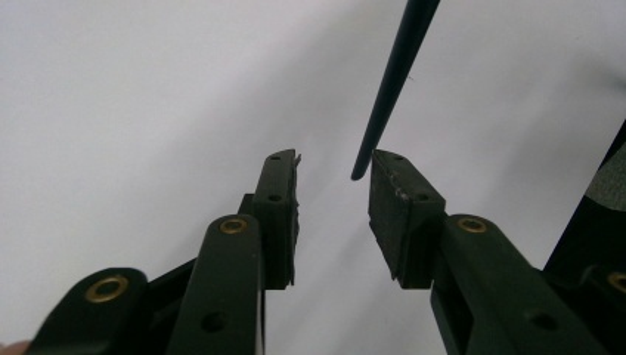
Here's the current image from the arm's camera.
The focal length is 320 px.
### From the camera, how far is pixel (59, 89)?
It's about 7.3 inches away.

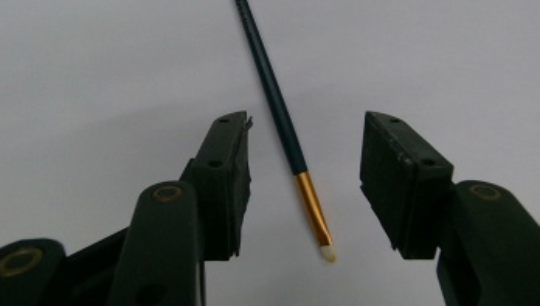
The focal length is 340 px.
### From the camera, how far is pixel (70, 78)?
It's about 6.2 inches away.

